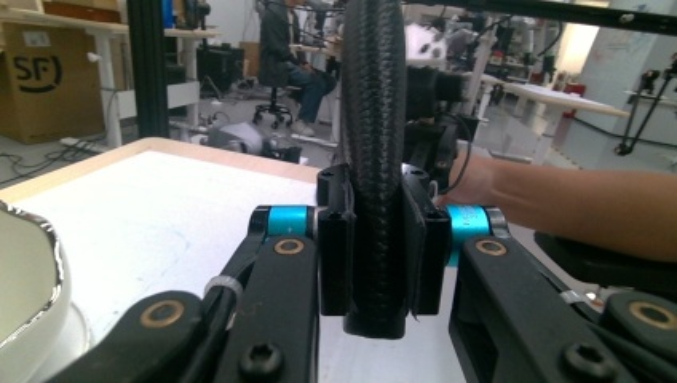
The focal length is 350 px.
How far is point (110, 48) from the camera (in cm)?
186.3
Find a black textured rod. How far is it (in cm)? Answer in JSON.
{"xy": [374, 75], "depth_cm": 9.0}
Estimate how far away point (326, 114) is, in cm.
330.7
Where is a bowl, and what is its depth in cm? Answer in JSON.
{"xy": [34, 268], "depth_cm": 19.4}
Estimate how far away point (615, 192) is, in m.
0.322
